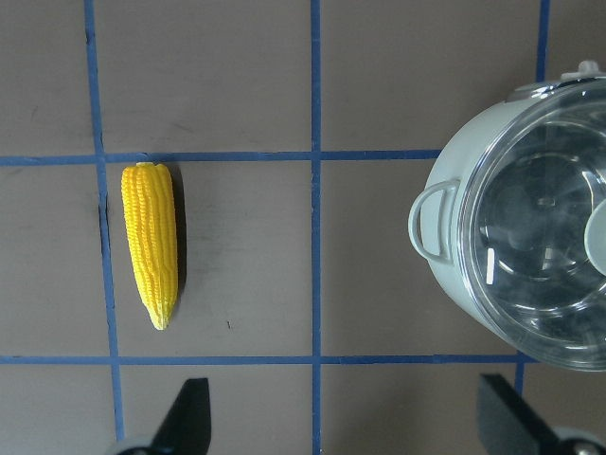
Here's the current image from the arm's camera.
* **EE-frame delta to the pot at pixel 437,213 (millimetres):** right 109; up 46; forward 247
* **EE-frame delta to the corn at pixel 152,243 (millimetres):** left 171; up 11; forward 298
